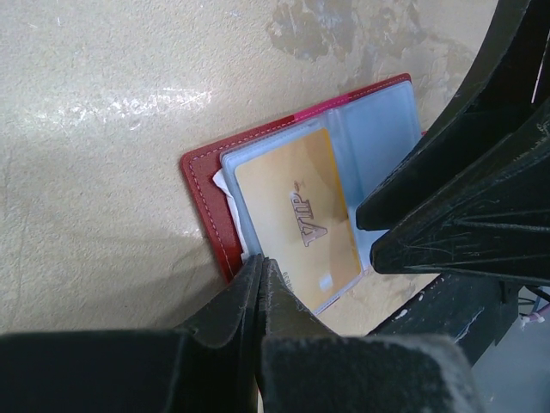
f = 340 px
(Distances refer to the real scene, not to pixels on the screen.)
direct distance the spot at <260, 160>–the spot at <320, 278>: 0.069 m.
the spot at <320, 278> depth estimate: 0.172 m.
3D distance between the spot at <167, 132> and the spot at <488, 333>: 0.361 m.
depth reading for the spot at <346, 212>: 0.179 m.
